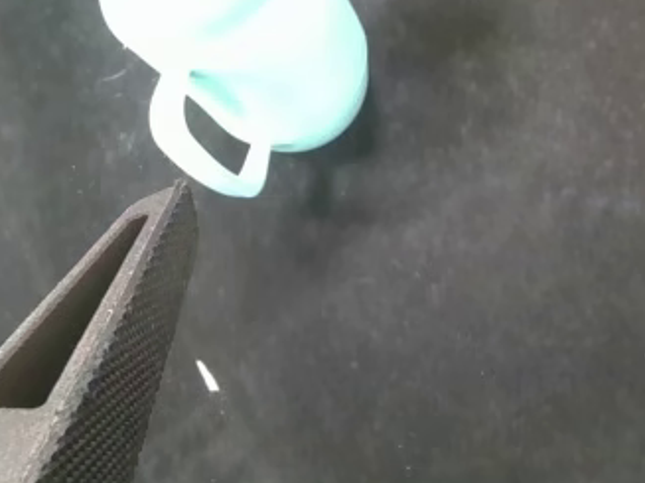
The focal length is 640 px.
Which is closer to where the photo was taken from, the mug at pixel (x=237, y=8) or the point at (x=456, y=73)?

The mug at pixel (x=237, y=8) is the nearer one.

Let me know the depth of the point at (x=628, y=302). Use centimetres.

22.2 cm, roughly.

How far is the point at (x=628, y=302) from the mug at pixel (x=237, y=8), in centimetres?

They're about 17.2 cm apart.

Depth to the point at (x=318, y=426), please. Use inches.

Roughly 9.9 in.

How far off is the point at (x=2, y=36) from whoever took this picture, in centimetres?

Estimated at 37.7 cm.

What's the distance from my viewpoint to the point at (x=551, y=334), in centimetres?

Roughly 22.9 cm.

